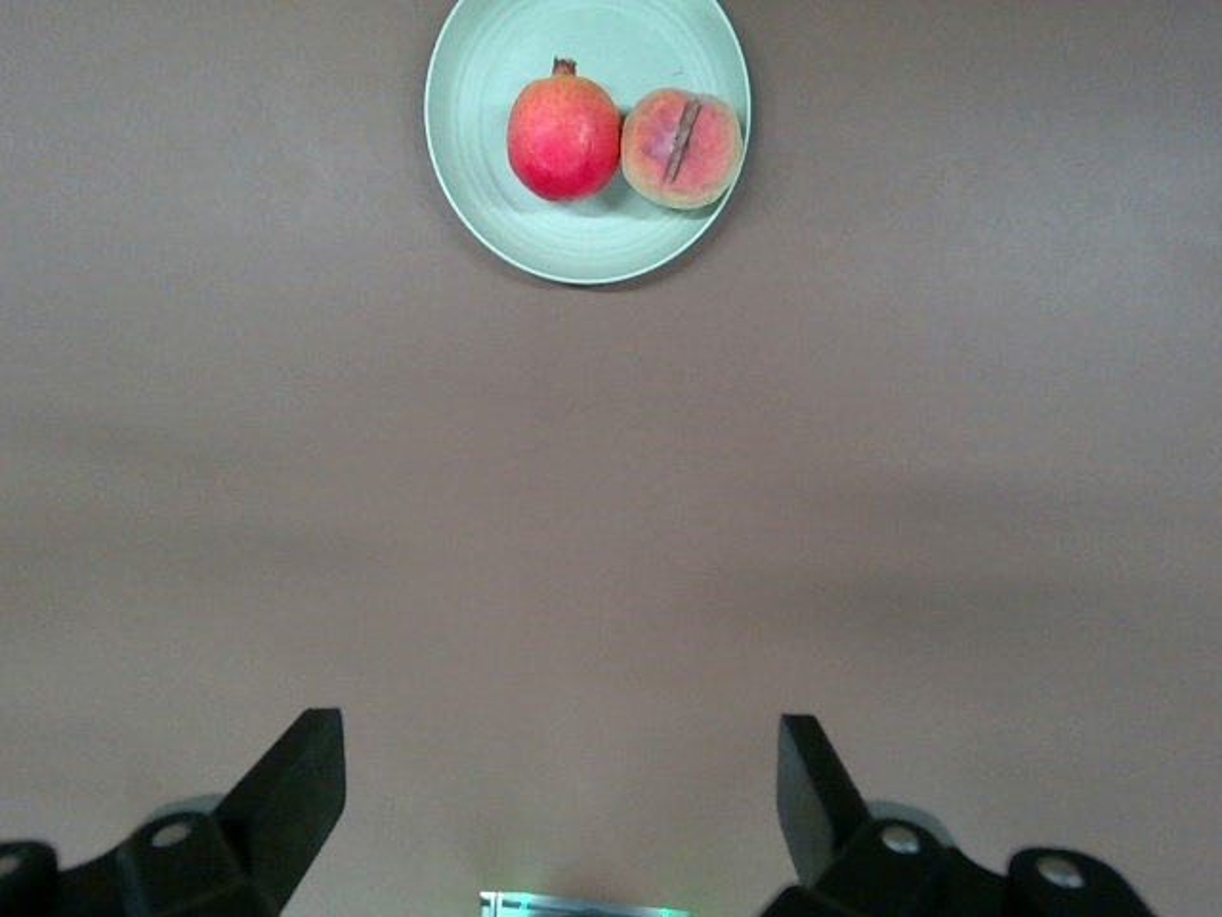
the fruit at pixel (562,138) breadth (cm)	7.9
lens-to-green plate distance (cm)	51.9
